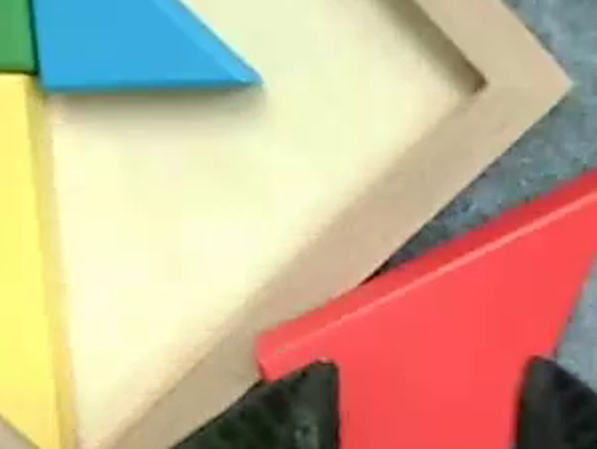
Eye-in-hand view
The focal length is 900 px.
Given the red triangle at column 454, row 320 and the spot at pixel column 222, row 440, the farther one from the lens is the red triangle at column 454, row 320.
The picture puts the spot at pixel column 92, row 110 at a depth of 15.6 cm.
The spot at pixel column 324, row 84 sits 15.0 cm from the camera.
